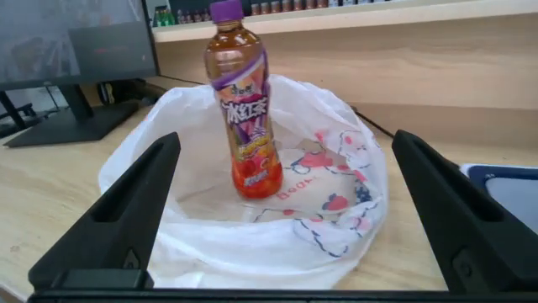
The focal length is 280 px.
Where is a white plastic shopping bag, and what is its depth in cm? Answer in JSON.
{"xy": [287, 241], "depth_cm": 24.8}
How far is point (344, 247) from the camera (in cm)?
23.6
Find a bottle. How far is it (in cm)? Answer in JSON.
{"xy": [236, 55], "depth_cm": 25.6}
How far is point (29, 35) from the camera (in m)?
0.547
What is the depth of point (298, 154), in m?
0.414
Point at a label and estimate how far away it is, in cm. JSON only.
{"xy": [241, 87], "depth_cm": 26.6}
